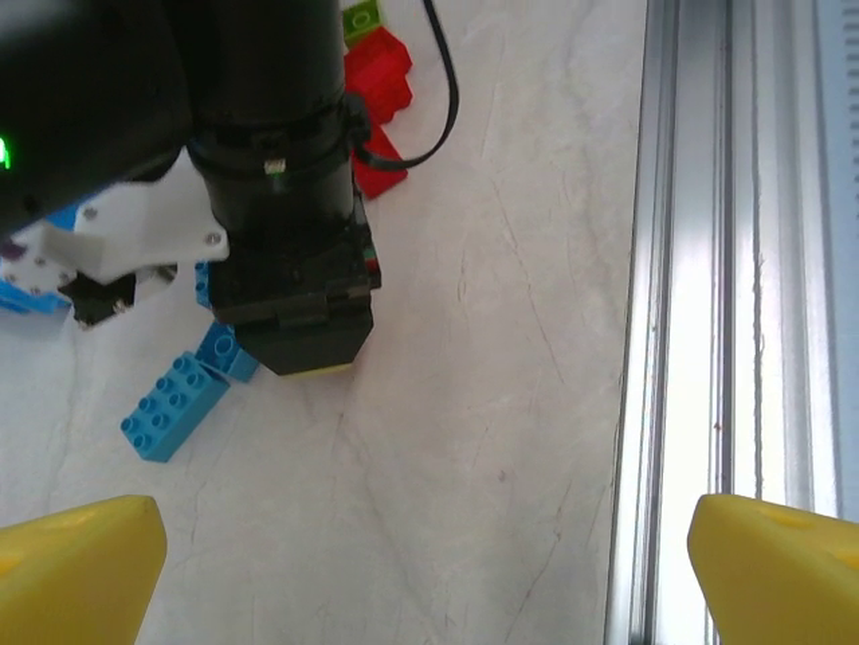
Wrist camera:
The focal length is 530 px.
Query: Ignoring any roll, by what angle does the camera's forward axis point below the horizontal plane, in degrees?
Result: about 64 degrees
